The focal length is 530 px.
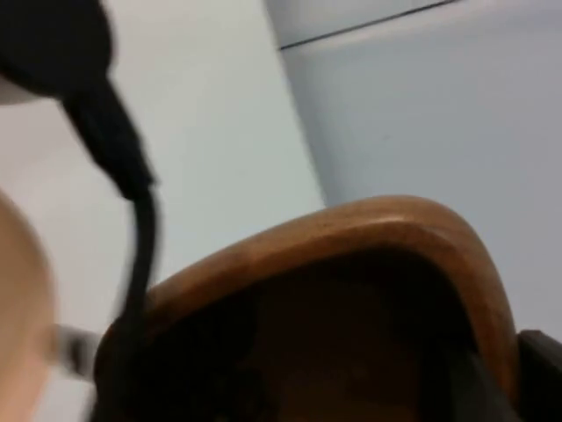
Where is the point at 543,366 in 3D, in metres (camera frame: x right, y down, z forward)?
(0.051, 0.027, 0.105)

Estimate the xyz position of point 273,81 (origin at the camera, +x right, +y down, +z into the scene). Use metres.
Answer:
(-0.006, -0.144, 0.534)

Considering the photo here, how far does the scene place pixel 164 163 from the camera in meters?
0.420

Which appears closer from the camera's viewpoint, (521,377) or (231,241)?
(521,377)

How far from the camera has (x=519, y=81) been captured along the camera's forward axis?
0.456m

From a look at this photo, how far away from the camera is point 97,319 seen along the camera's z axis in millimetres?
371

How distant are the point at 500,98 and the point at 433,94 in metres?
0.060

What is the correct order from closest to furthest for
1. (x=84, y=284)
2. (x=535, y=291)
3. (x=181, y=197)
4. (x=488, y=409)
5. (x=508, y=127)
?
1. (x=488, y=409)
2. (x=84, y=284)
3. (x=181, y=197)
4. (x=508, y=127)
5. (x=535, y=291)

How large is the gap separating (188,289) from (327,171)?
0.527 meters

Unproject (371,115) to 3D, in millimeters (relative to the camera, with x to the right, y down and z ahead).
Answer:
(93, -113, 548)

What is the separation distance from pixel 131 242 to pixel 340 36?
0.944 feet

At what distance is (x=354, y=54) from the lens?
52.3 centimetres

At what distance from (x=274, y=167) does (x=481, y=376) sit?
0.448m

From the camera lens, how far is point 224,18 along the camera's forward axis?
477 millimetres

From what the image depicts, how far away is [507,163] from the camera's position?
496 mm

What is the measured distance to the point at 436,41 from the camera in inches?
18.76

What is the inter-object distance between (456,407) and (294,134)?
0.493 m

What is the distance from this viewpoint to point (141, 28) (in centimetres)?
40.4

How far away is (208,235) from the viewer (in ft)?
1.504

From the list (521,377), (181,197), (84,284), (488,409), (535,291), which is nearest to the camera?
(488,409)

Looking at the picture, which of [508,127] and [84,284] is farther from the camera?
[508,127]

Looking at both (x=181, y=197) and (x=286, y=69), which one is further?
(x=286, y=69)
